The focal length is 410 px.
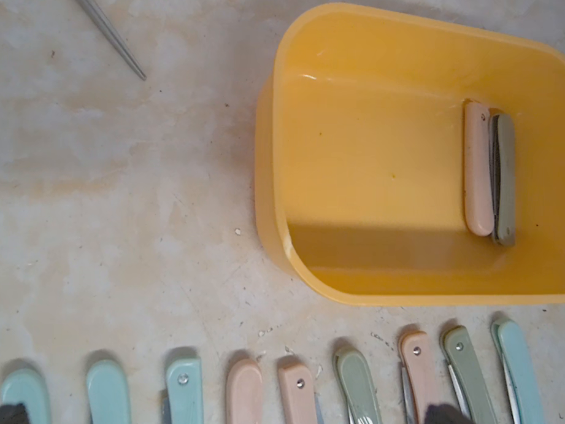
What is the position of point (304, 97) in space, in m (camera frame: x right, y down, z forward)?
(0.014, -0.077, 0.296)

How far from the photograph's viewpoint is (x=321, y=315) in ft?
0.979

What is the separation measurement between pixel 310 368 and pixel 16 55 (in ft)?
0.878

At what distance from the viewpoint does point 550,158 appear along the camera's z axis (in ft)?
1.128

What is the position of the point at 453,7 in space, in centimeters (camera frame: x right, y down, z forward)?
(14.2, -16.5, 37.2)

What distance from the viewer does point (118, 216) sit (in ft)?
0.800

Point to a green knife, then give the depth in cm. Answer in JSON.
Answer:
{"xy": [504, 183], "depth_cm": 35.4}

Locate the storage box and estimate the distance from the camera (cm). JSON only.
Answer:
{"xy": [361, 164], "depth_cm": 31.5}

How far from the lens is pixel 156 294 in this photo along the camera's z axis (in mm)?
251

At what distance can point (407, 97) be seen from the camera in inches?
13.27

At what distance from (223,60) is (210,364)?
0.189 m

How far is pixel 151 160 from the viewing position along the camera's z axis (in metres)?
0.254

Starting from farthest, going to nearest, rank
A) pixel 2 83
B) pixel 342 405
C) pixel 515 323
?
1. pixel 515 323
2. pixel 342 405
3. pixel 2 83

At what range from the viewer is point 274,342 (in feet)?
0.928

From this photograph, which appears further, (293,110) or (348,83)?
(348,83)

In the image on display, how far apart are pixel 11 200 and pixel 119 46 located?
0.113 meters

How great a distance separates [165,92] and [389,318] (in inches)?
8.54

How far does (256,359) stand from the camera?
0.910 feet

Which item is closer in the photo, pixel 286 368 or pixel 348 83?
pixel 286 368
